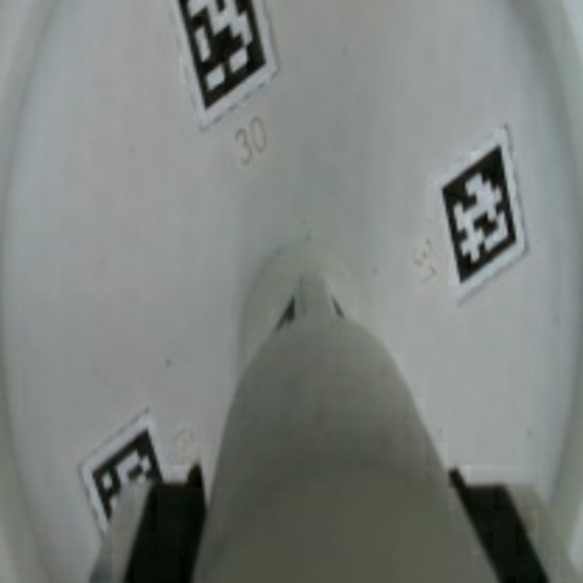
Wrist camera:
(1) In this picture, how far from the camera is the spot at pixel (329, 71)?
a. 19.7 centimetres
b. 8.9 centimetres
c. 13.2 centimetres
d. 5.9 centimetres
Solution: c
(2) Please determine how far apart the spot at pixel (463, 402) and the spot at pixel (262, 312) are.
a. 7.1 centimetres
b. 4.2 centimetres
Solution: a
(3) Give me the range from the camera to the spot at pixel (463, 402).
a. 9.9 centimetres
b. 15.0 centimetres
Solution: b
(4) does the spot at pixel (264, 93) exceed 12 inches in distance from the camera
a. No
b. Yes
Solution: a
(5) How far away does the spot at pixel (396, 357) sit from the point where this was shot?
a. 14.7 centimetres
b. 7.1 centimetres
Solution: a
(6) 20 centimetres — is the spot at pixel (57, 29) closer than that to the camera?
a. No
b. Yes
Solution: b
